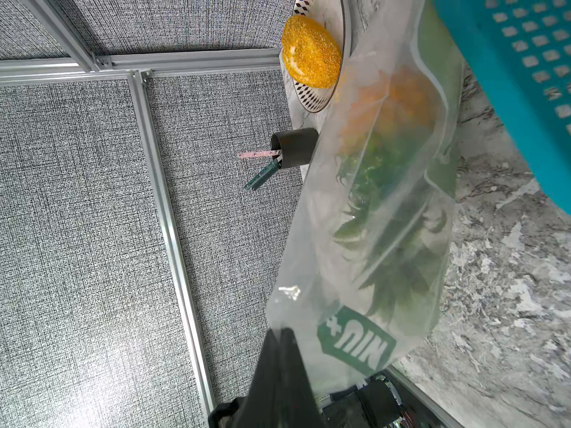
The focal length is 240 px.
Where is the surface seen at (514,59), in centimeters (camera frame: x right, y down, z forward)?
(12.1, -7.6, 12.7)

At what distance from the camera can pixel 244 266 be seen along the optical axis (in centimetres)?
72.4

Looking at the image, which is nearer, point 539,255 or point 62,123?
point 539,255

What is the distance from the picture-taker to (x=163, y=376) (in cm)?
66.5

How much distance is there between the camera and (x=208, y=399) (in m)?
0.688

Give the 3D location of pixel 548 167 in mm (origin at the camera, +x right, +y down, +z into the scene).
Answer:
(132, -22, 123)

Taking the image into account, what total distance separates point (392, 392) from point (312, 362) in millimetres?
495

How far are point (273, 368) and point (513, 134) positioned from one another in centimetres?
16.3

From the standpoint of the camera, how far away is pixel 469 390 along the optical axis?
1.071 ft

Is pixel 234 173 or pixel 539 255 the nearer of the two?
pixel 539 255

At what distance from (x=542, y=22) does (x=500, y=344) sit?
29.1 cm

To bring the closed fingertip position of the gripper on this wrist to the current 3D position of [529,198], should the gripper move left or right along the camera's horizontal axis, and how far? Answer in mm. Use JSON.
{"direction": "right", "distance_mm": 224}

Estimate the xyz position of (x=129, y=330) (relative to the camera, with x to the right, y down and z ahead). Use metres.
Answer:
(-0.416, 0.288, 0.635)

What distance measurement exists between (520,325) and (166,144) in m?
0.749

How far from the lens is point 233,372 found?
723 mm

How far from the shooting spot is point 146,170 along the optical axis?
63.4cm

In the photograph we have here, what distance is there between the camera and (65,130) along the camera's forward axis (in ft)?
1.883

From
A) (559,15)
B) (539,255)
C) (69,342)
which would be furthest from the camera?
(69,342)

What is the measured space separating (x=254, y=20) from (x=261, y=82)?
16.3cm

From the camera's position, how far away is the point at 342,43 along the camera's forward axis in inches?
15.25

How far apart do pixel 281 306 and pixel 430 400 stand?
0.455m

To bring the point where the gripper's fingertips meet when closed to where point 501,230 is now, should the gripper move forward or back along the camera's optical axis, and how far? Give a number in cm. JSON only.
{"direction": "forward", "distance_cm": 15.3}

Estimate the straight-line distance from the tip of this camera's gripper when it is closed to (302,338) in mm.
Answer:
8

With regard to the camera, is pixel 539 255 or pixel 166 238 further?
pixel 166 238

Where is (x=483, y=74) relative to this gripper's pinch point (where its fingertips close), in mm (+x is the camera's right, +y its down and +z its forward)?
(113, -121, 38)

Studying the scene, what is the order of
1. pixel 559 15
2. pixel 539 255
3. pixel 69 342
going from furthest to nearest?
pixel 69 342 → pixel 539 255 → pixel 559 15

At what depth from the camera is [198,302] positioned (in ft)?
2.252
